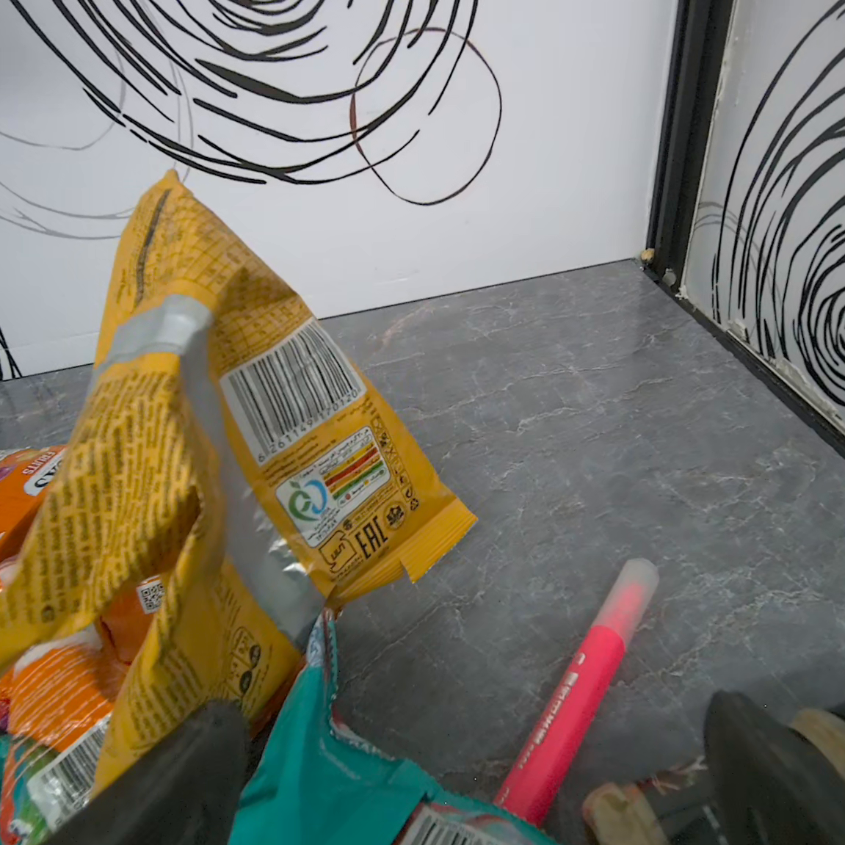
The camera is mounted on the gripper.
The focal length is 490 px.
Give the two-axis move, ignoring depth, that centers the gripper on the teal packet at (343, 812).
left 33 millimetres, down 55 millimetres

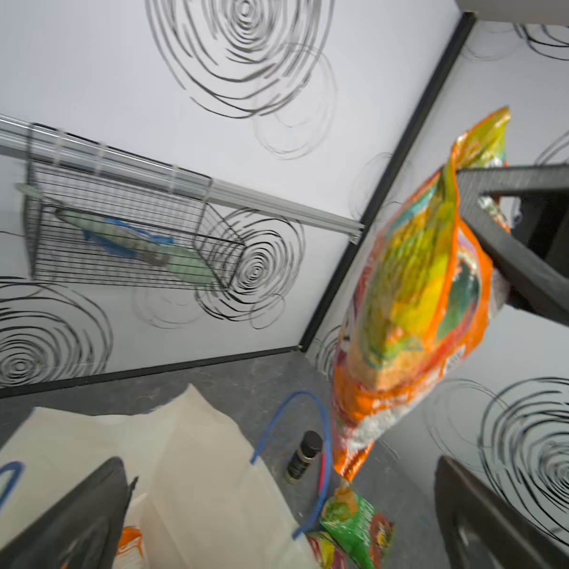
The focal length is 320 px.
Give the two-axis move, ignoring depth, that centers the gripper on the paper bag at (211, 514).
left 76 millimetres, down 279 millimetres

